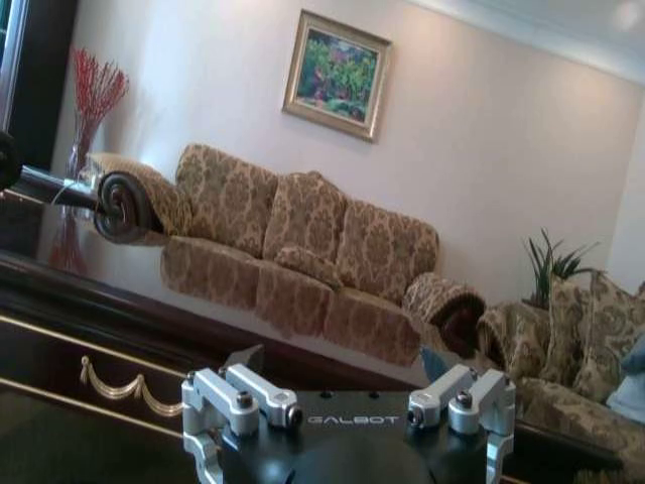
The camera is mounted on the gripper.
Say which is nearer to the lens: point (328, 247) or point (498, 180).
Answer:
point (328, 247)
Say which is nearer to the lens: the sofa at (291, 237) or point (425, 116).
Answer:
sofa at (291, 237)
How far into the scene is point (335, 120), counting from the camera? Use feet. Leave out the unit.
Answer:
9.2
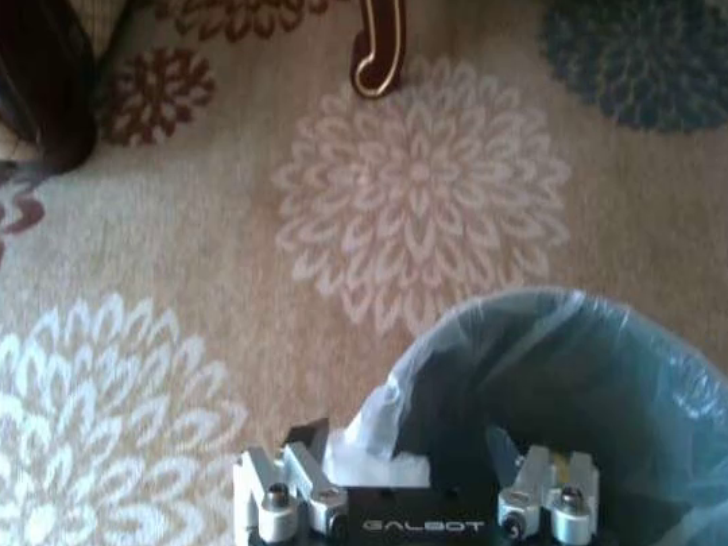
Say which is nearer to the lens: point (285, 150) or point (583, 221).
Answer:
point (583, 221)
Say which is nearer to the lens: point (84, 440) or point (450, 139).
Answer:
point (84, 440)
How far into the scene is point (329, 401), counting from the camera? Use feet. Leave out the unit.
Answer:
1.7
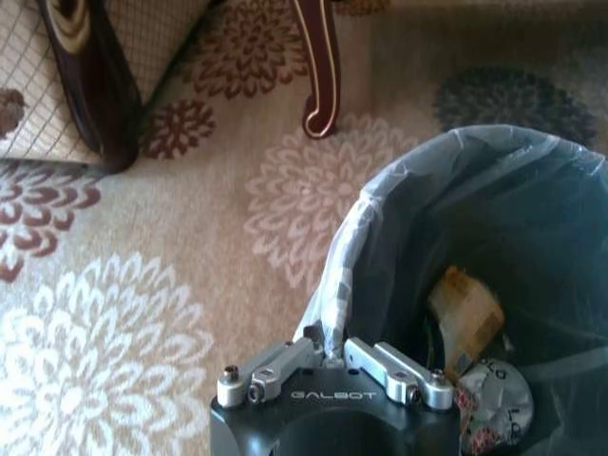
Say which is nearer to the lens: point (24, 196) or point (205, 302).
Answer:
point (205, 302)
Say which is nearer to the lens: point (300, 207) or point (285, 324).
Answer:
point (285, 324)
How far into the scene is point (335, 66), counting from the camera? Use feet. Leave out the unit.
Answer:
2.3
